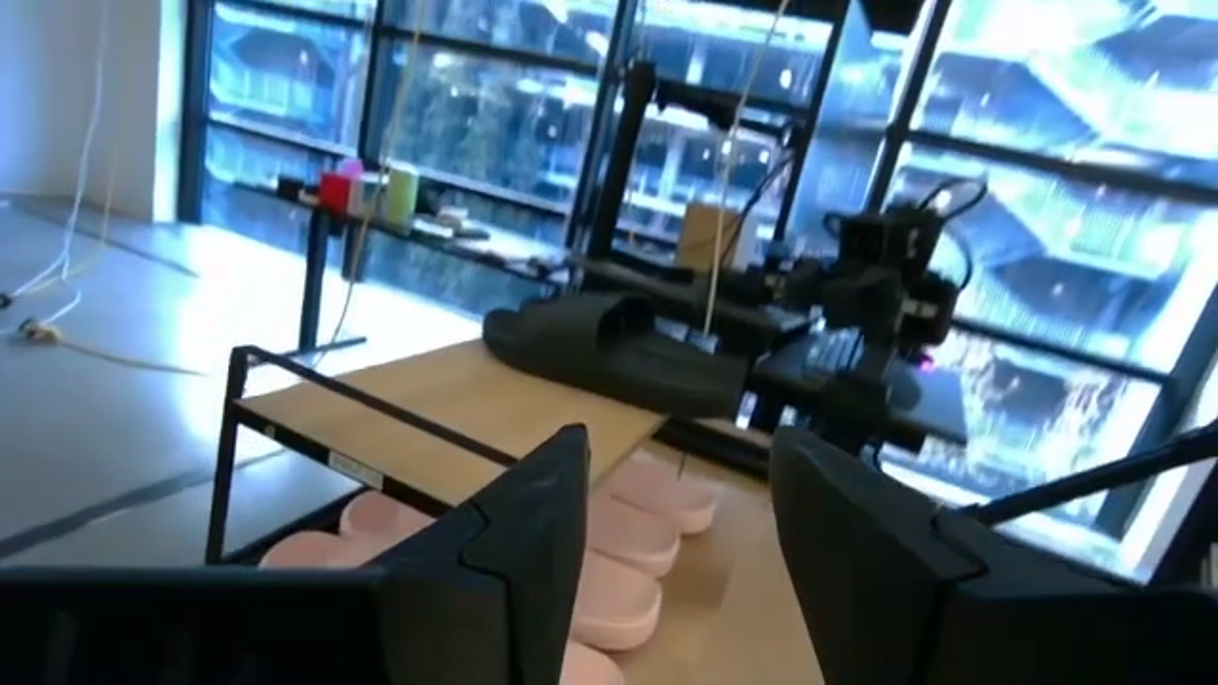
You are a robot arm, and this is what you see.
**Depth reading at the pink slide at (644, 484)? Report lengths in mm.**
approximately 653 mm

